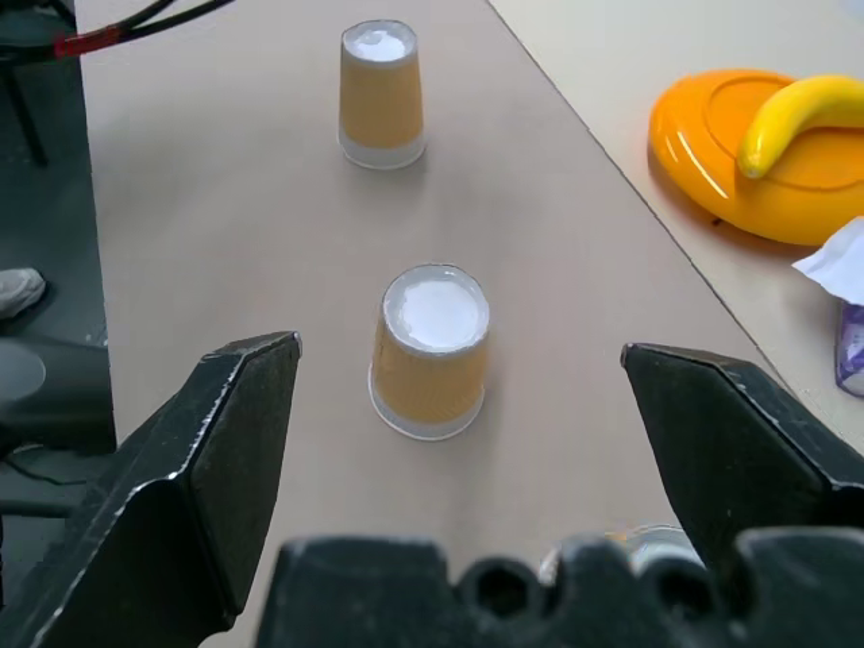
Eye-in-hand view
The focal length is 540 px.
The span of the cup near (x=427, y=371) from edge to edge is 5.5 cm.
The z-distance from the camera to the cup near (x=427, y=371) is 25.1 cm.
